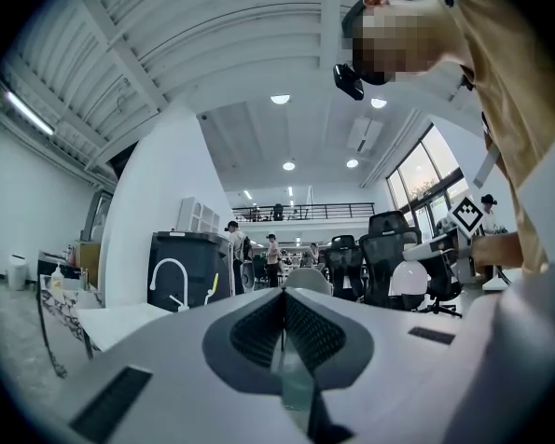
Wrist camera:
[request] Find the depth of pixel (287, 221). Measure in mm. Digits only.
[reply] 6242
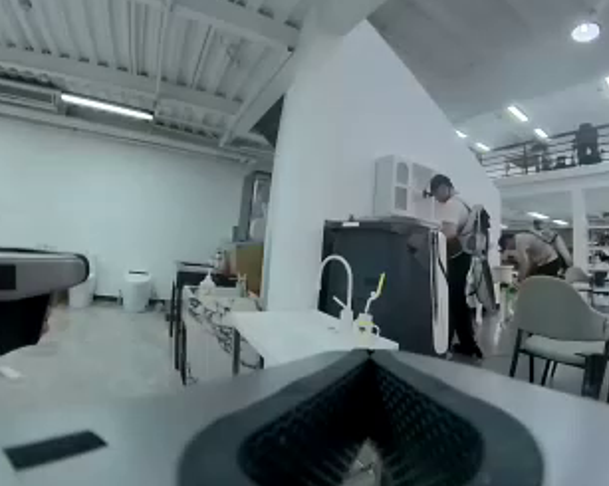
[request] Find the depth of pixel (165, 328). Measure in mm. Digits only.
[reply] 3763
